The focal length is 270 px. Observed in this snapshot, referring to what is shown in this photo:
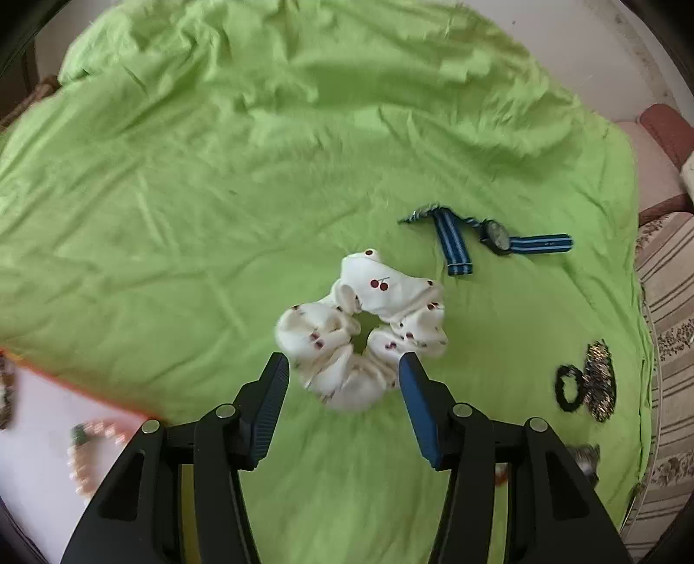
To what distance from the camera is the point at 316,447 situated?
129 mm

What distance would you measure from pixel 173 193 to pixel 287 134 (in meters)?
0.115

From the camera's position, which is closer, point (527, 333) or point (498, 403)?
point (498, 403)

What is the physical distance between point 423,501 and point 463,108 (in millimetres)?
365

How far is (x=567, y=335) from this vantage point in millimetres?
220

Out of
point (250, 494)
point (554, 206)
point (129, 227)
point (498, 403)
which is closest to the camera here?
point (250, 494)

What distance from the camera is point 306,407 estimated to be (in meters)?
0.137

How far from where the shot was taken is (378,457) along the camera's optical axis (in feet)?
0.438

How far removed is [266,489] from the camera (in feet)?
0.363

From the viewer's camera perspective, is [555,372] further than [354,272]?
Yes

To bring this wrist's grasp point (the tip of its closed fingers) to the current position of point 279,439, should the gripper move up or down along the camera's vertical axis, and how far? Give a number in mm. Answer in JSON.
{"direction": "down", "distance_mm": 46}

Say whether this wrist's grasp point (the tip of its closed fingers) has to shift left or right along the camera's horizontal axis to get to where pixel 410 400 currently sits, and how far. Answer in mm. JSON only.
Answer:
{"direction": "right", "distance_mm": 25}

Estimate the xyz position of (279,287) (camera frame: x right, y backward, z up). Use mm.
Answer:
(-40, -160, 1)

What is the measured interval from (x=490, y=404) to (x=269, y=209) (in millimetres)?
221

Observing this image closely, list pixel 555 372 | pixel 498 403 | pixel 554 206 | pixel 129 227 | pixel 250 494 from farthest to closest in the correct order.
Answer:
1. pixel 554 206
2. pixel 555 372
3. pixel 498 403
4. pixel 129 227
5. pixel 250 494

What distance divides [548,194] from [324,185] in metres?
0.311

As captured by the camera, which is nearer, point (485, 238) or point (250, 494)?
point (250, 494)

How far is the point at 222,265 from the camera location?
15.5cm

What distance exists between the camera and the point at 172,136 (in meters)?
0.192

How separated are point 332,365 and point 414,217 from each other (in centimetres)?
14.1

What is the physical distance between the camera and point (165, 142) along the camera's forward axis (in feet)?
0.613

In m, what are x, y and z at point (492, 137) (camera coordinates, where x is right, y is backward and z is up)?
(0.169, -0.235, 0.175)

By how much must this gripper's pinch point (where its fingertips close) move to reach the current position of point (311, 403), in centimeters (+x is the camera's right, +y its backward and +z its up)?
(-1.9, -0.8, -2.8)

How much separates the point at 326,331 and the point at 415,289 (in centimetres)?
4.7

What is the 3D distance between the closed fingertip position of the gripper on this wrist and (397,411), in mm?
54

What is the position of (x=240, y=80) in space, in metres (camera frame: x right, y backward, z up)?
(-0.112, -0.204, 0.226)

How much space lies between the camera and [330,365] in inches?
4.67
